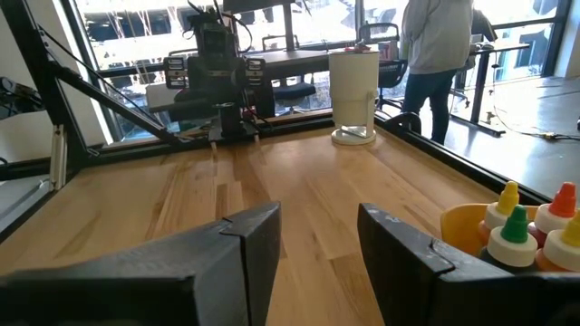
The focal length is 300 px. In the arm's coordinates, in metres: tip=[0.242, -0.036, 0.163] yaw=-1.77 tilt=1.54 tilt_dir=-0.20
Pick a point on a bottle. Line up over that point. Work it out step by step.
Bottle: pixel (508, 253)
Where the gripper would land: below the picture
Gap right in the picture ≈ 0.118 m
Gap up in the picture ≈ 0.059 m
Picture right, in the arm's axes = (cos(yaw), sin(yaw)) = (cos(-1.77), sin(-1.77)) = (-0.198, -0.980)
Picture up, in the arm's axes = (-sin(yaw), cos(yaw)) = (0.980, -0.198)
Move = gap right × picture right + gap up × picture up = 0.118 × (-0.198, -0.980) + 0.059 × (0.980, -0.198) = (0.034, -0.127) m
Target = tip + move = (0.242, -0.036) + (0.034, -0.127) = (0.276, -0.163) m
Distance to move = √(0.034² + (-0.127)²) = 0.131 m
Lined up to begin with (within 0.02 m)? 0.131 ≥ 0.02, so no
